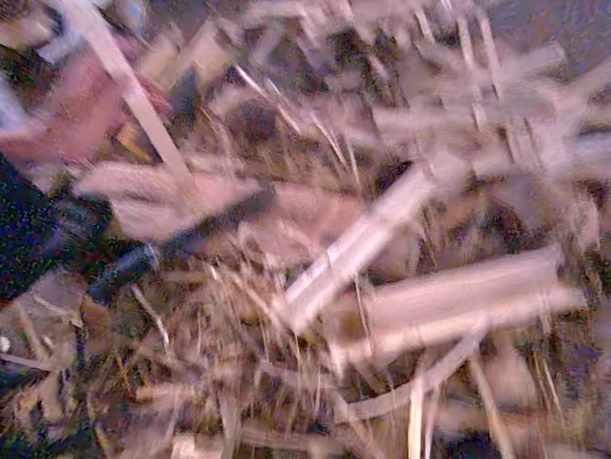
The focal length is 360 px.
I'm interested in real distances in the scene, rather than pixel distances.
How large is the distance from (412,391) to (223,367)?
0.259 meters

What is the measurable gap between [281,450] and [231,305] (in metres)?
0.201

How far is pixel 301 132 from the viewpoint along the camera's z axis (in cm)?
62.4

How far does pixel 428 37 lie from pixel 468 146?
0.241 meters

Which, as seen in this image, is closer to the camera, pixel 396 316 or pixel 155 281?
pixel 396 316

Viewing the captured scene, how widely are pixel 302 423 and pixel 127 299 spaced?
1.039 ft

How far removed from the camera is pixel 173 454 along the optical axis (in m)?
0.484

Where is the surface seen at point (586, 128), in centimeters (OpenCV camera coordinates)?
(47.5, -17.1, 60.3)

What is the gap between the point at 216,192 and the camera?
0.569 meters

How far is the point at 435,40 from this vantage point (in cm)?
67.8

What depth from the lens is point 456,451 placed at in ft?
1.485

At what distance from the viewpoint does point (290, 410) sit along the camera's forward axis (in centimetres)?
47.3

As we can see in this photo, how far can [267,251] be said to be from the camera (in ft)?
1.734

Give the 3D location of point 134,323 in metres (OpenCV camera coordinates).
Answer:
(-0.259, 0.143, 0.540)

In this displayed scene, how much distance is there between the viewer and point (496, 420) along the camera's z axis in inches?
18.24

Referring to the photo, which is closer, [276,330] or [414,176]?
[276,330]

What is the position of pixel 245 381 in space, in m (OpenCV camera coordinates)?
(-0.083, 0.212, 0.498)

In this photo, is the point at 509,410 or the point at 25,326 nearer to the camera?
the point at 509,410

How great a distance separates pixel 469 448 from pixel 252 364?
0.986 feet

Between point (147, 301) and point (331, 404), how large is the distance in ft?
1.013

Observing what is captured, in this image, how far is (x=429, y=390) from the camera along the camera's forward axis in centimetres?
45.7
